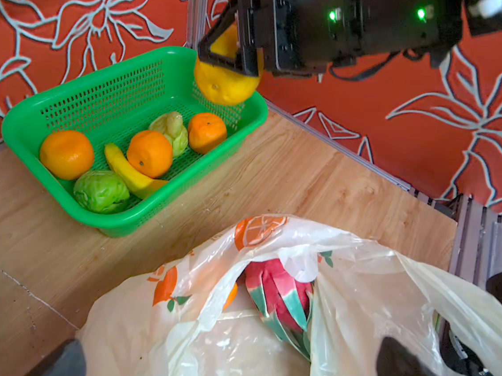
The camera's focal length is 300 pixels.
For the banana to come late in a sideways sweep across the picture, which side should the sweep start on, right or left?
A: left B: right
Answer: B
If you were moving the banana instead, would you move it left or right, as the camera sees it, to put it dead centre?
A: right B: left
Answer: A
